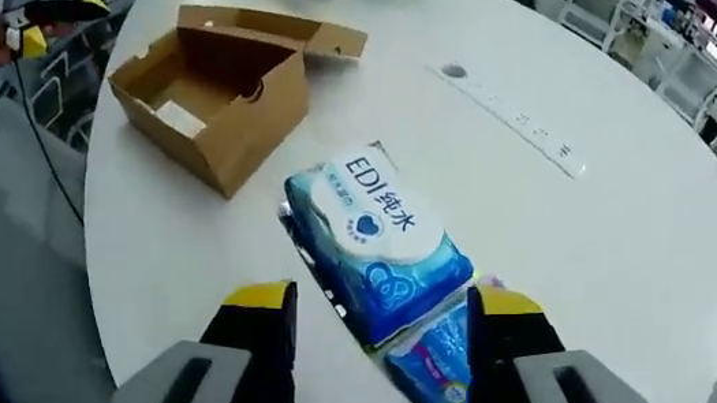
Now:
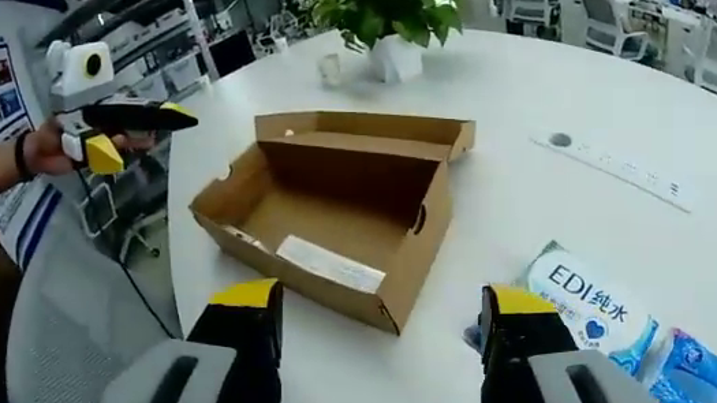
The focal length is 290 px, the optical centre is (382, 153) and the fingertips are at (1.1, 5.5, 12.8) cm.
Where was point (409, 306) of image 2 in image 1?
[241, 173]
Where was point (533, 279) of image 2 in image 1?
[331, 162]
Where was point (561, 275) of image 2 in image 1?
[360, 166]
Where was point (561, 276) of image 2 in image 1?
[359, 167]
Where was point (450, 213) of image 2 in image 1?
[306, 103]
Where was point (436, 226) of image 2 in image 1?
[281, 107]
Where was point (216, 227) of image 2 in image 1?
[126, 97]
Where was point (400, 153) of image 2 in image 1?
[272, 42]
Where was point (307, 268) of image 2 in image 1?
[169, 125]
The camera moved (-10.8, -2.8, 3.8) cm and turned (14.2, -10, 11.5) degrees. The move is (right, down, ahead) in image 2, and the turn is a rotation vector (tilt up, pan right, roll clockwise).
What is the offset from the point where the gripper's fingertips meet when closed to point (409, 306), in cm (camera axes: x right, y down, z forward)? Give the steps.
Match in image 1: (241, 173)
Lens distortion: too large to triangulate
Depth ~ 23.4 cm
Right of the camera ~ 2.4 cm
Down from the camera ~ 13.8 cm
Offset = (right, down, depth) - fingertips = (2.4, 13.8, 23.4) - (1.1, 5.5, 12.8) = (1.3, 8.3, 10.6) cm
Between the fingers? no
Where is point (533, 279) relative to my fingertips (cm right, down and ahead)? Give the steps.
Match in image 1: (331, 162)
Lens distortion: too large to triangulate
Depth ~ 18.2 cm
Right of the camera ~ 11.4 cm
Down from the camera ~ 9.5 cm
Offset = (right, down, depth) - fingertips = (11.4, 9.5, 18.2) - (1.1, 5.5, 12.8) = (10.3, 4.0, 5.4) cm
Between the fingers? no
